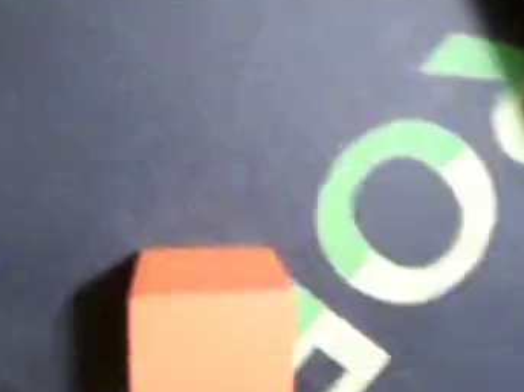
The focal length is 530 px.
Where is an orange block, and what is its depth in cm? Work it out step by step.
Location: (211, 308)
Endpoints: (129, 345), (294, 345)
Span in the image = 294 - 129 = 165 px
Real span ~ 2.8 cm
Depth = focal length * real span / span in the image = 530 * 2.8 / 165 = 9.0 cm
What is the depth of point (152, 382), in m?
0.09
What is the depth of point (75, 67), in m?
0.10
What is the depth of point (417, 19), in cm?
11.0
